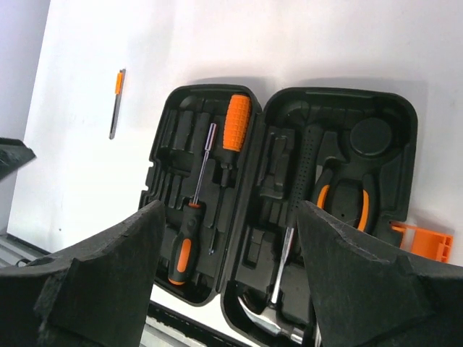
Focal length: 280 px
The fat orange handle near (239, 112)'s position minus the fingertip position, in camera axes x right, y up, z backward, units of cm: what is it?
(0.8, 8.4, -16.1)
